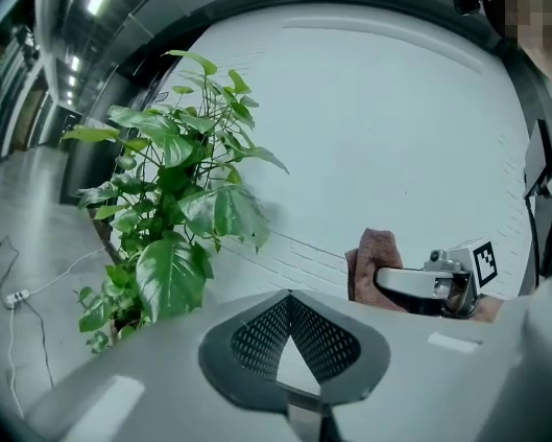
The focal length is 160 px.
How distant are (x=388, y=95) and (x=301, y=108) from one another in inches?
19.91

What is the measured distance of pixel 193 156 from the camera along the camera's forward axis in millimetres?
461

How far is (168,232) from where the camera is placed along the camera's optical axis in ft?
1.511

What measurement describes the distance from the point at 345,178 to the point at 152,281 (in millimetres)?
792

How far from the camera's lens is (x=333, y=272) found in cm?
67.8

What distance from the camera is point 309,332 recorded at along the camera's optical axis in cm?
8.3

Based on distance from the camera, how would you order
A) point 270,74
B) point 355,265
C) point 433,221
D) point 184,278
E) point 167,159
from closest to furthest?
point 355,265 → point 167,159 → point 184,278 → point 433,221 → point 270,74

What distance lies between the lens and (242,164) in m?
0.848

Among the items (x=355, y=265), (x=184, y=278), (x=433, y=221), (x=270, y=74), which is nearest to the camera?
(x=355, y=265)

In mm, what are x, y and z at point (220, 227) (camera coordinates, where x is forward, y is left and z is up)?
(306, 109, -13)

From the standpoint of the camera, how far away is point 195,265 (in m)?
0.415

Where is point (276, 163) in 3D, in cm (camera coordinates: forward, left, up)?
(54.2, 0.2, 20.5)

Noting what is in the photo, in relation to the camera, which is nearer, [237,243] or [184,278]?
[184,278]

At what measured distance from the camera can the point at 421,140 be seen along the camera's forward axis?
0.542 meters

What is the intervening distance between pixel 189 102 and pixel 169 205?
3.864 feet

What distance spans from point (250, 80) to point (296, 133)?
1.983 ft

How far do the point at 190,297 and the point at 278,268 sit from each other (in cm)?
46.2

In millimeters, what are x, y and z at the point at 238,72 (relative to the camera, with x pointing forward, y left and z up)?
(923, 313, 1127)

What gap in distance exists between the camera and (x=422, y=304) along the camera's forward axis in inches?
5.78

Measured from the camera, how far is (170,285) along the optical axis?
0.344 metres

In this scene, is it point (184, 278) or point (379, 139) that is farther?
point (379, 139)

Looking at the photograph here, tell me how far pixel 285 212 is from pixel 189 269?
0.488m

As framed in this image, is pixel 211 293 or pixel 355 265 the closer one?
pixel 355 265
